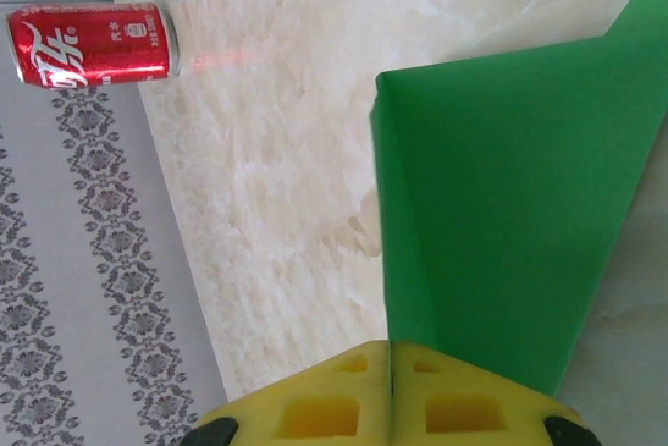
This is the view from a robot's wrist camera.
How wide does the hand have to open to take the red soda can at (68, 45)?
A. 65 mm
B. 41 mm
A. 65 mm
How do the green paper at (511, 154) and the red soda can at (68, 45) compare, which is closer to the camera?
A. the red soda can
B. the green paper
B. the green paper
